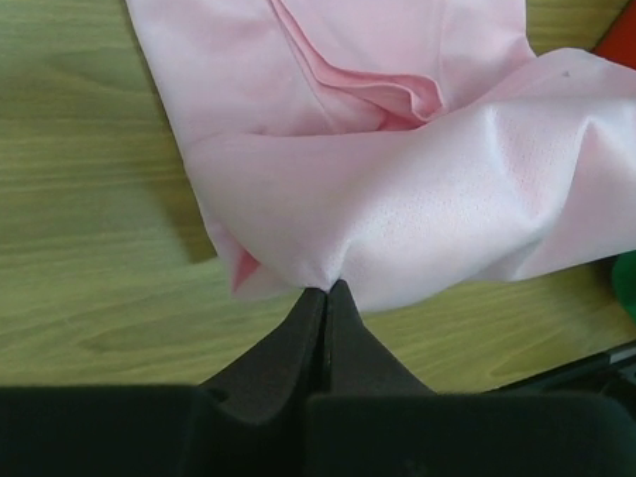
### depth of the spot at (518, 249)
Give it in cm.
About 17.4 cm from the camera.

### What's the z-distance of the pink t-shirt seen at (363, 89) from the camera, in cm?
Close to 30.6 cm.

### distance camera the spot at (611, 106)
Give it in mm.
I'd estimate 167 mm.

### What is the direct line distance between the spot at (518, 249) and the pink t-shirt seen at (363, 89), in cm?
I get 16.3 cm.

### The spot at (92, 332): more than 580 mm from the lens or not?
No.

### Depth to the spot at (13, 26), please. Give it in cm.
I'd say 23.1 cm.

